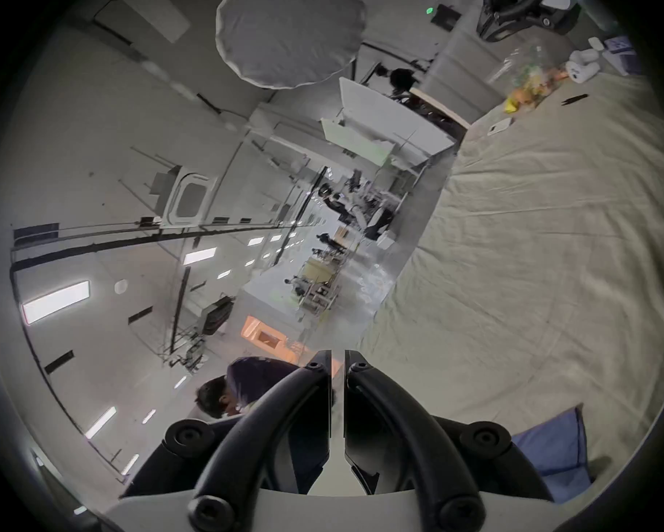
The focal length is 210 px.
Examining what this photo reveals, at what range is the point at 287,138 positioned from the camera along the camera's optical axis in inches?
206.46

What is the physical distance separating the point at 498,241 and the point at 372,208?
3967 millimetres

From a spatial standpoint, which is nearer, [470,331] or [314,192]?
[470,331]

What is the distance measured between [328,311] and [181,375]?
549.2 centimetres

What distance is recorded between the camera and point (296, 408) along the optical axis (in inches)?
2.46

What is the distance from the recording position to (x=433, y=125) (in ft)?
6.459

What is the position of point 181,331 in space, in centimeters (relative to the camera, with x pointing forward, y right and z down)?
(573.5, -523.4, 228.2)

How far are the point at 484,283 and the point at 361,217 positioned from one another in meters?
3.698

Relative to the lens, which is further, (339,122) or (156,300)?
(156,300)

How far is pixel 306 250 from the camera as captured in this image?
718.5 centimetres

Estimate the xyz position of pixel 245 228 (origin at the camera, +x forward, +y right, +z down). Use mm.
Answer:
(6548, -2932, -1241)

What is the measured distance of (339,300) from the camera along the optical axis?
194.22 inches

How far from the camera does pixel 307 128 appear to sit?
5144 mm

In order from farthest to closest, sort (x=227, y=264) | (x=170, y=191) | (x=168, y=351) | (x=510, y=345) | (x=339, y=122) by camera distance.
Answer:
(x=227, y=264), (x=168, y=351), (x=339, y=122), (x=170, y=191), (x=510, y=345)

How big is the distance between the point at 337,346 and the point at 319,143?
5.192 meters

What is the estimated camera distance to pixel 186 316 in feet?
19.377

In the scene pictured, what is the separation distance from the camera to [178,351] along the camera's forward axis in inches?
211.95

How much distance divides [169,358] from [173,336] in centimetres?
104.8

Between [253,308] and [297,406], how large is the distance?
7.420 metres

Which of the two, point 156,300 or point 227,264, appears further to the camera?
point 227,264

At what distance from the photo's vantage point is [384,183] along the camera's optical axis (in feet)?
16.127

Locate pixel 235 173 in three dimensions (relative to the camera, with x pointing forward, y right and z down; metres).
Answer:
(5.698, -3.090, -2.919)

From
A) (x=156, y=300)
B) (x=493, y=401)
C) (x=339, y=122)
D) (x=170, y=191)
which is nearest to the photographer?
(x=493, y=401)
